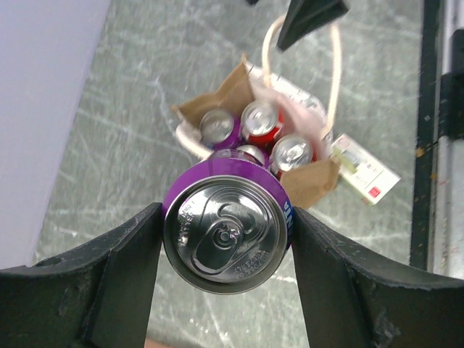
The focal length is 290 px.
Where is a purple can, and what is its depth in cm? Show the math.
Location: (228, 210)
Edges: (170, 262), (282, 188)
Size in pixels = sqrt((282 - 170)^2 + (262 - 188)^2) = 134 px
Actual size ≈ 6.2 cm
Depth = focal length * actual size / size in pixels = 290 * 6.2 / 134 = 13.4 cm
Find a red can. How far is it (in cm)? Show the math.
Location: (262, 117)
Edges: (254, 144), (268, 101)
Size in pixels = sqrt((268 - 254)^2 + (144 - 101)^2) = 45 px
Actual size ≈ 6.6 cm
Depth = focal length * actual size / size in pixels = 290 * 6.6 / 45 = 42.5 cm
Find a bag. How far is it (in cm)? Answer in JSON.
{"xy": [250, 83], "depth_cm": 43.9}
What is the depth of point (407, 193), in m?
0.445
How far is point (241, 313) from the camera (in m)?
0.466
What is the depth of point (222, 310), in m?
0.475
